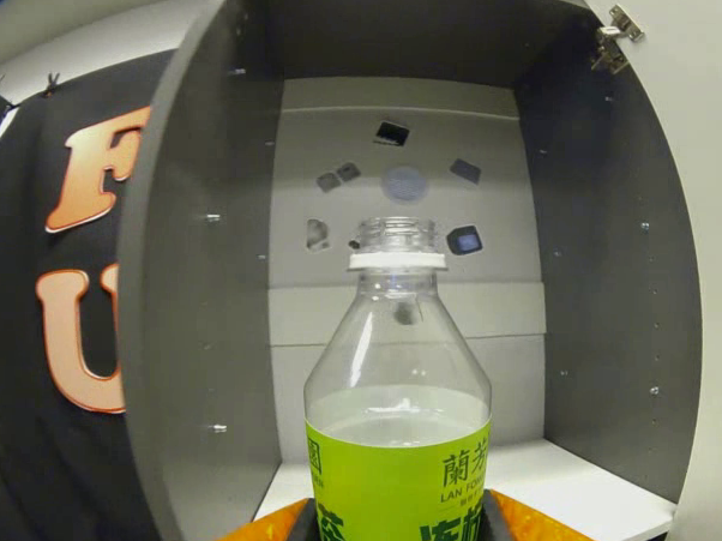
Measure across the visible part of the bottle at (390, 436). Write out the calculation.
Real size ~ 5.5 cm
Opposite edges: (307, 436), (488, 436)
Size in the image = 488 - 307 = 181 px
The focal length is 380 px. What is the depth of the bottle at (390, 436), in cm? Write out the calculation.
Depth = focal length * real size / size in the image = 380 * 5.5 / 181 = 11.5 cm
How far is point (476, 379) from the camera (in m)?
0.116
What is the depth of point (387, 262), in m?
0.117
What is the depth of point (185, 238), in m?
0.210
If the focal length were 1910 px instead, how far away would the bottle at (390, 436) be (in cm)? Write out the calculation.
Depth = focal length * real size / size in the image = 1910 * 5.5 / 181 = 58.0 cm
